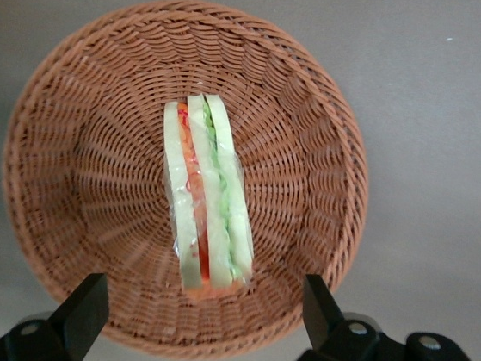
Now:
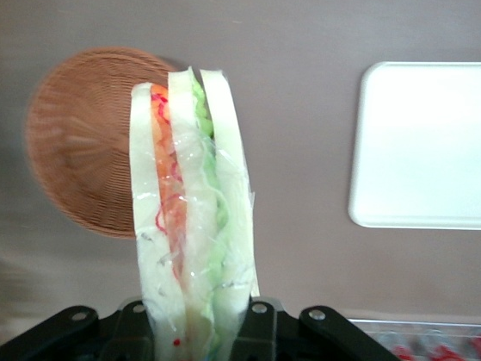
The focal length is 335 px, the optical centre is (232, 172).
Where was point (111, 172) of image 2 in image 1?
[144, 227]
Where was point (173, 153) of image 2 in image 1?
moved
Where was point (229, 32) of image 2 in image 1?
[431, 56]
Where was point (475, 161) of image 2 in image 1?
out of view
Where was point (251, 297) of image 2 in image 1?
on the gripper
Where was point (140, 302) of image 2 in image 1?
on the gripper
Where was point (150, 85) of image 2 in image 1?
moved
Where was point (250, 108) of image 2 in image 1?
[417, 191]
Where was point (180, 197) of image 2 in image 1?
moved
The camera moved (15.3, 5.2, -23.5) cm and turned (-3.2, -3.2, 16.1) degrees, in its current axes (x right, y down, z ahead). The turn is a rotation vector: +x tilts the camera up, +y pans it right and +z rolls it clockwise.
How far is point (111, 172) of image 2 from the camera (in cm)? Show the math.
Match in image 1: (144, 227)
Lens distortion: small
Corrected for the turn = (144, 227) rotated by (3.2, 3.2, -16.1) degrees = (180, 227)
Shift in x = 180 − 111 = 69 px
Pixels from centre = 180 − 232 = -52 px
Depth = (focal length × move right − pixels from centre × move ahead) / shift = (335 × 15.3 − (-52) × (-23.5)) / 69 = (5125.5 − 1222) / 69 = 3903.5 / 69 = 56.6 cm
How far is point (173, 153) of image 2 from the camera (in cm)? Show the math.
Match in image 1: it moved, so can't triangulate
Estimated depth ≈ 12.7 cm
